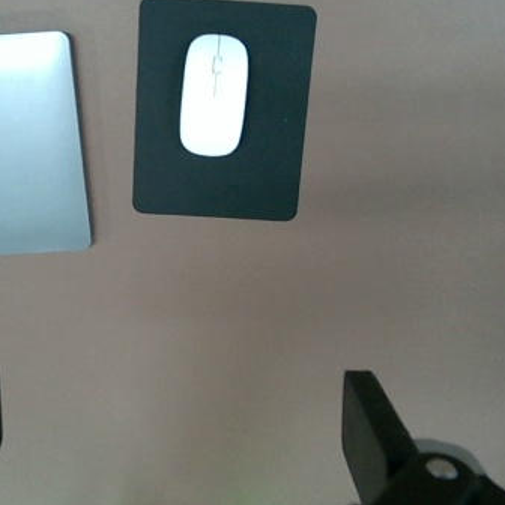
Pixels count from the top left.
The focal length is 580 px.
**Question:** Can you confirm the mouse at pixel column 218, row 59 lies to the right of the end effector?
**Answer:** yes

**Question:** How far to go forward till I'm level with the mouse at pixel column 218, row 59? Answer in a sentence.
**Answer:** Along the gripper's pointing direction, the mouse at pixel column 218, row 59 lies ahead of the fingertips by 14.9 in.

